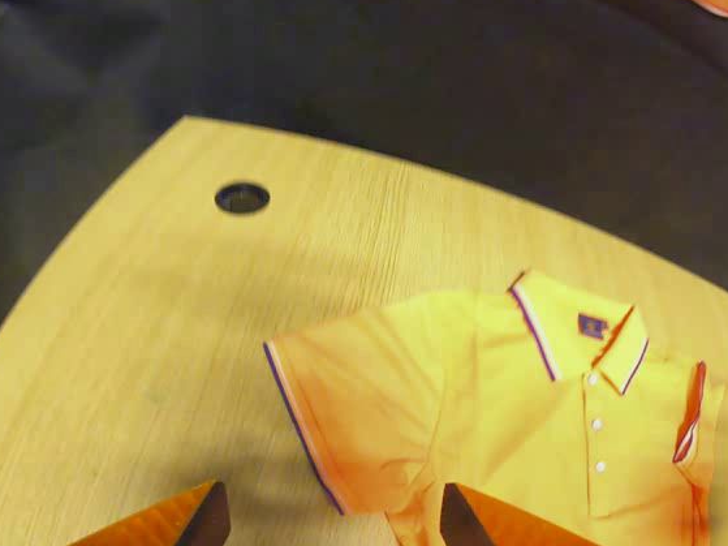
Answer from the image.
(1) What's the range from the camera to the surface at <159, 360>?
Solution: Roughly 27.4cm
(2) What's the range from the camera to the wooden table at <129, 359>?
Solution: Roughly 26.8cm
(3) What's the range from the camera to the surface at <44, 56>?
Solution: Roughly 37.6cm
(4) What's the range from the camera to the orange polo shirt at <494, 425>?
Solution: Roughly 29.9cm
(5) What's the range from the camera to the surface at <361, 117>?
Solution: Roughly 46.7cm
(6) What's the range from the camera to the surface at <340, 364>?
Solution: Roughly 30.9cm
